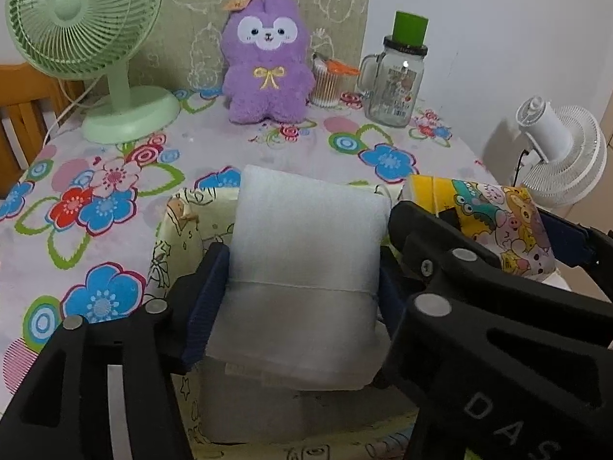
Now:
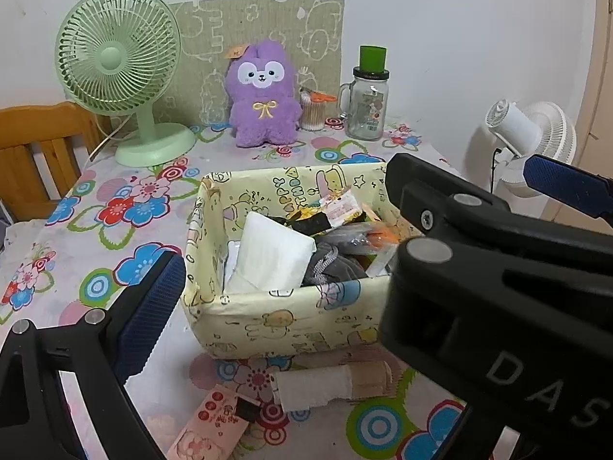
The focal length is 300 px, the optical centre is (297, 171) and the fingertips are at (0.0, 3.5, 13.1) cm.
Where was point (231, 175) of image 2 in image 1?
[215, 194]
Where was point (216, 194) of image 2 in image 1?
[192, 223]
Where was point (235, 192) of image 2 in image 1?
[220, 218]
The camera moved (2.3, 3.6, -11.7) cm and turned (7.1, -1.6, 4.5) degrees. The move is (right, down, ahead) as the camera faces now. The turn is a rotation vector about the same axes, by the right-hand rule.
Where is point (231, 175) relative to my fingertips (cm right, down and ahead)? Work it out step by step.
Match in image 1: (215, 194)
Lens distortion: small
Without the rotation = (215, 194) rotated by (-7.1, 1.6, -4.5) degrees = (226, 238)
Parallax in y = 238 − 175 = 63 px
Pixels from centre = 238 − 171 = 67 px
Depth = (focal length × move down − pixels from centre × move ahead) / parallax = (300 × 3.6 − 67 × (-11.7)) / 63 = (1080 − (-783.9)) / 63 = 1863.9 / 63 = 29.6 cm
Right of the camera ≈ -6.7 cm
Down from the camera ≈ 0.3 cm
From the fingertips = (right, down, depth) − fingertips = (-6.7, 0.3, 29.6) − (0.0, 3.5, 13.1) = (-6.7, -3.2, 16.5) cm
Is that point where the fingertips would close? no
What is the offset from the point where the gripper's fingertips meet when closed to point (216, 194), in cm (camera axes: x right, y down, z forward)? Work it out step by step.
Match in image 1: (192, 223)
Lens distortion: small
Without the rotation = (192, 223) rotated by (-7.1, 1.6, -4.5) degrees = (204, 270)
Parallax in y = 270 − 194 = 76 px
Pixels from centre = 270 − 171 = 99 px
Depth = (focal length × move down − pixels from centre × move ahead) / parallax = (300 × 3.6 − 99 × (-11.7)) / 76 = (1080 − (-1158.3)) / 76 = 2238.3 / 76 = 29.5 cm
Right of the camera ≈ -8.2 cm
Down from the camera ≈ 2.3 cm
From the fingertips = (right, down, depth) − fingertips = (-8.2, 2.3, 29.5) − (0.0, 3.5, 13.1) = (-8.2, -1.2, 16.4) cm
Is that point where the fingertips would close? no
